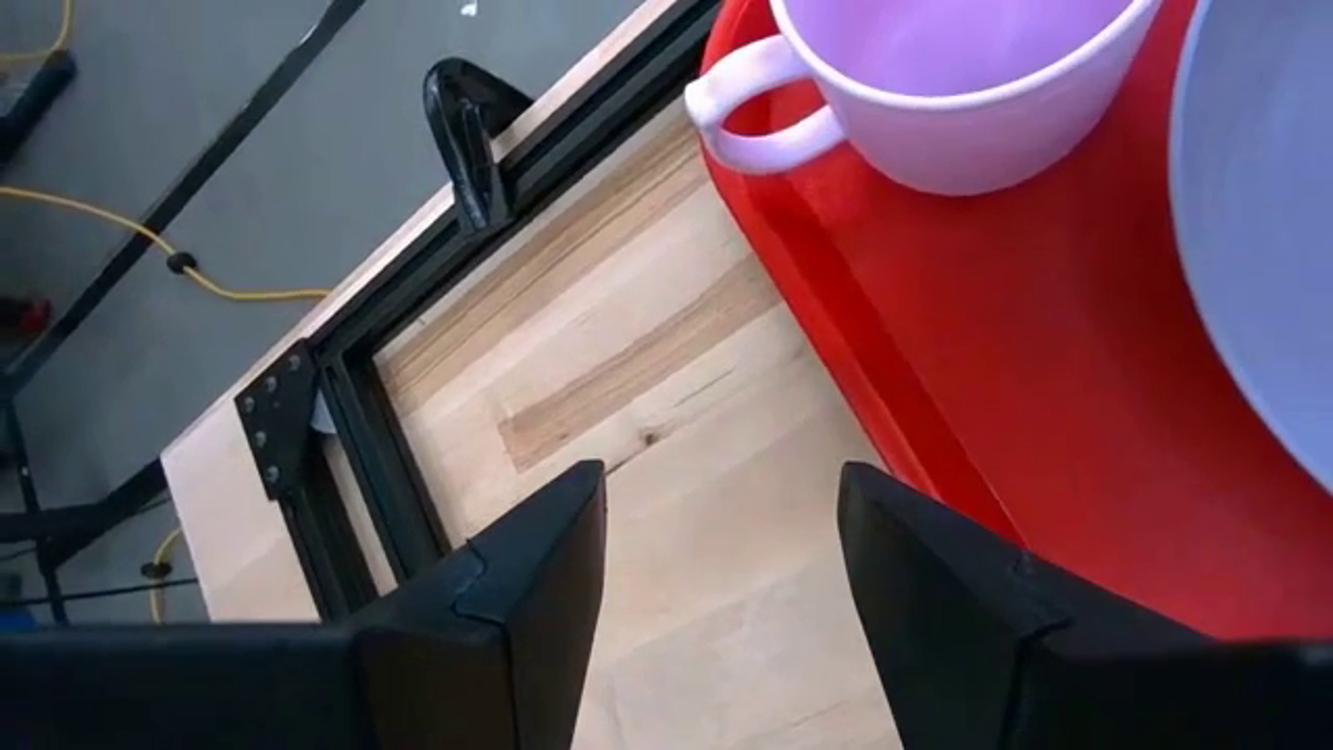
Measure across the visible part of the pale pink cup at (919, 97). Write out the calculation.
True size: about 10.7 cm
Edge pixels: (686, 97), (1113, 97)
Size in the image = 1113 - 686 = 427 px
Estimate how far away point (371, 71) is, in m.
1.581
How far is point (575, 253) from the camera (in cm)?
29.3
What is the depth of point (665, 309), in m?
0.273
